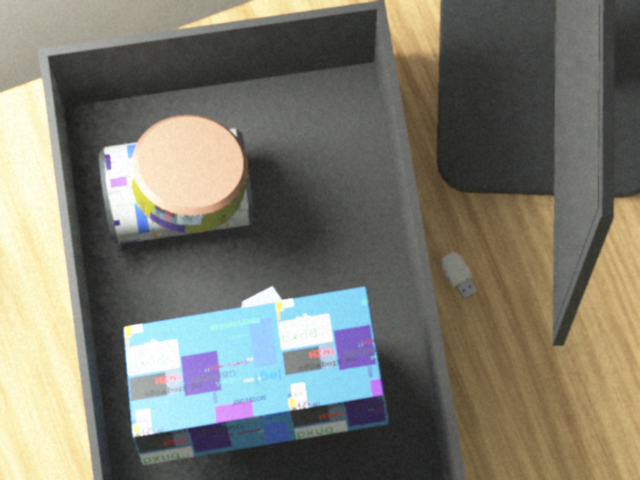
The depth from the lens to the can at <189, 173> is 1.8 metres.
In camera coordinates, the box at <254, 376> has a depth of 1.8 metres.
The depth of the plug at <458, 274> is 1.9 metres.
